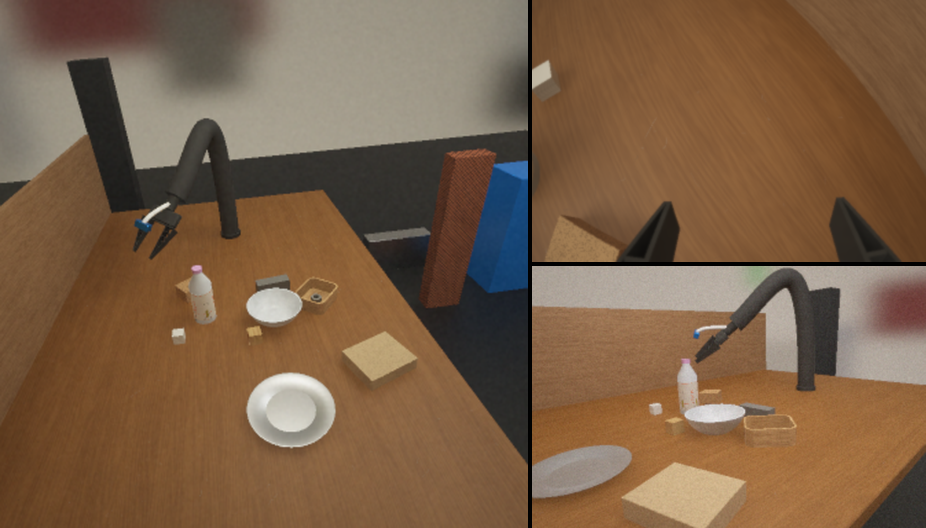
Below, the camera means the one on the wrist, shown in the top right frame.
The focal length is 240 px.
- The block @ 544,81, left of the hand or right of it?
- Left.
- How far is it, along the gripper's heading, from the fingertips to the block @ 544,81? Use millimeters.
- Still 158 mm.
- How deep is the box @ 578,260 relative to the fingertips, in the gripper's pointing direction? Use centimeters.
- Estimated 2.0 cm.
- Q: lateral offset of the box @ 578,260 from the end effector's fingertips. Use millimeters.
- 155 mm to the left, more or less.
